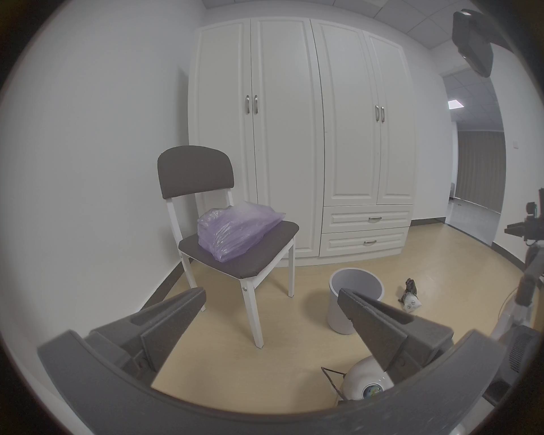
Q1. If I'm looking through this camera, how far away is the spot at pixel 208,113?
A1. 27.4in.

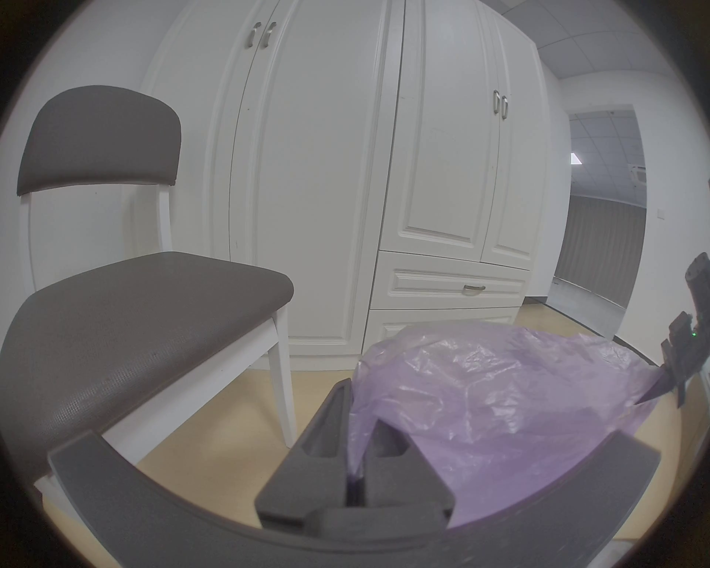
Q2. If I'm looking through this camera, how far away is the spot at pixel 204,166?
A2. 14.0in.

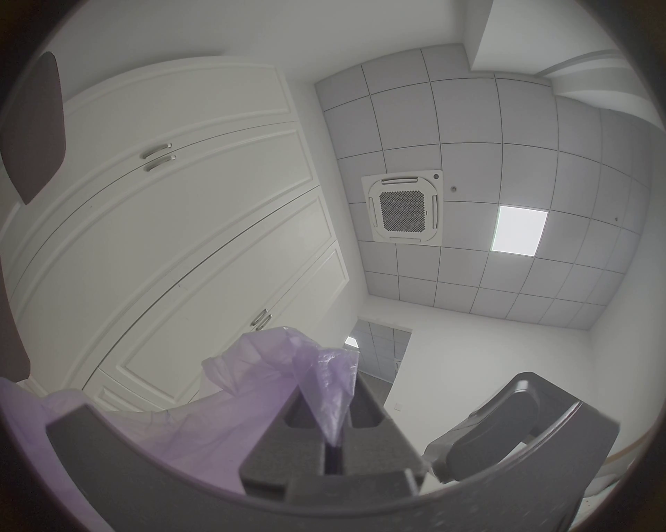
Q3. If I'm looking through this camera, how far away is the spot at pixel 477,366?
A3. 67.2in.

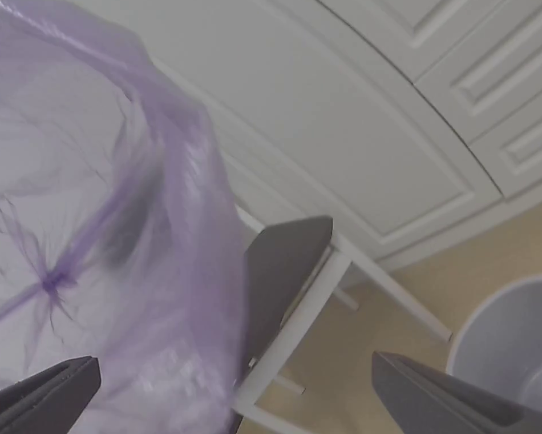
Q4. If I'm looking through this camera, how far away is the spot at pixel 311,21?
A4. 20.1in.

